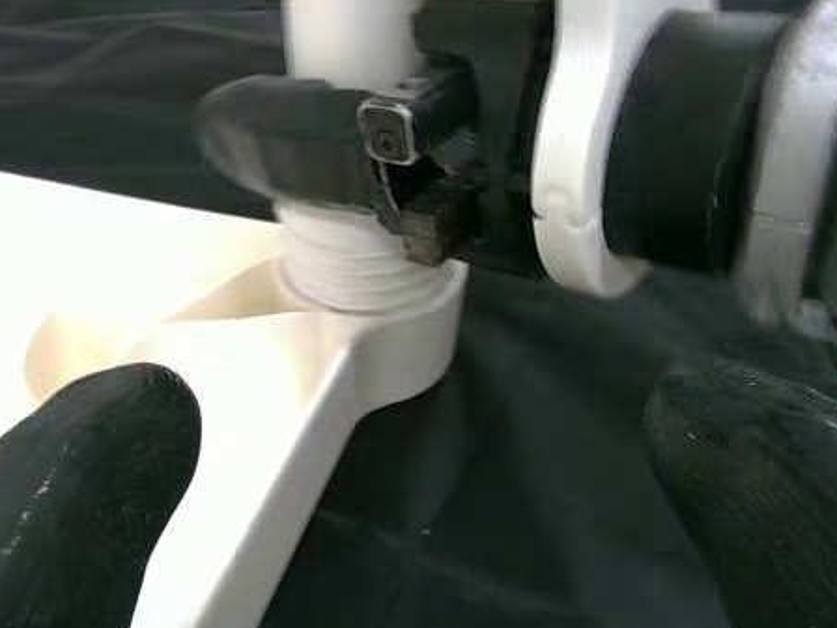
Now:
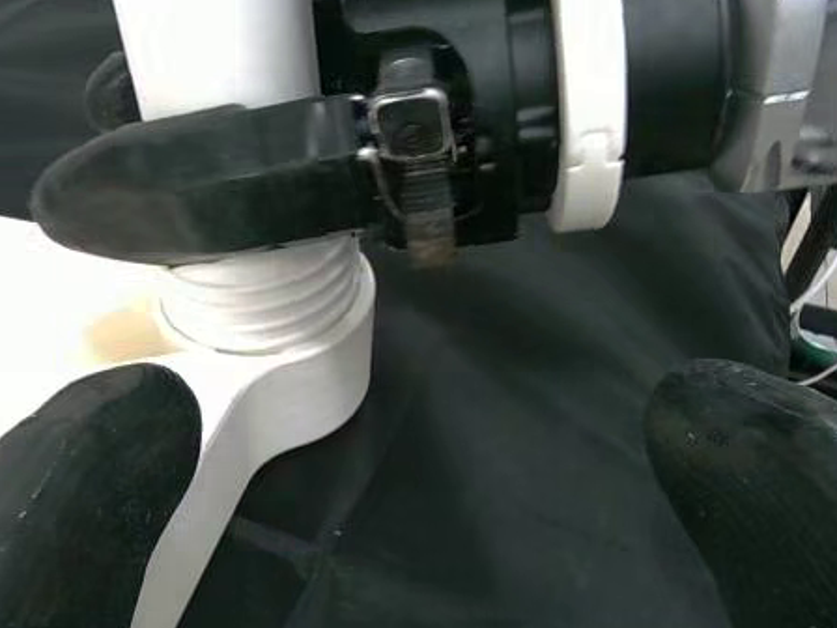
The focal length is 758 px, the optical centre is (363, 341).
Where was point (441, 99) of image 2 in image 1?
moved
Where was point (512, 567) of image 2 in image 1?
[590, 569]
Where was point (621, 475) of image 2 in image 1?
hidden
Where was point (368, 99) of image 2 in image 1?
moved
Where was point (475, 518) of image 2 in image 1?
[554, 523]
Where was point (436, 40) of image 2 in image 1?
moved
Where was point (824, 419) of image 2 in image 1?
on the gripper
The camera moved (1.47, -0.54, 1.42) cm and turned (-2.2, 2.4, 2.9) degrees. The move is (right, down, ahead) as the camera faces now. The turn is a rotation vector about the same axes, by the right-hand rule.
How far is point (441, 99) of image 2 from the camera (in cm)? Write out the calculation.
Same point in image 1: it moved, so can't triangulate
Estimated depth ≈ 10.9 cm
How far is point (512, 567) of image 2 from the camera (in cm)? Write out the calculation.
Same point in image 1: (590, 569)
Lens distortion: small
Corrected for the turn = (590, 569) rotated by (2.2, -2.4, -2.9) degrees = (564, 524)
Parallax in x = 564 - 512 = 52 px
Pixels from centre = 564 - 363 = 201 px
Depth = (focal length × move right - pixels from centre × move ahead) / parallax = (758 × 1.47 - 201 × 1.42) / 52 = (1114.26 - 285.42) / 52 = 828.84 / 52 = 15.9 cm
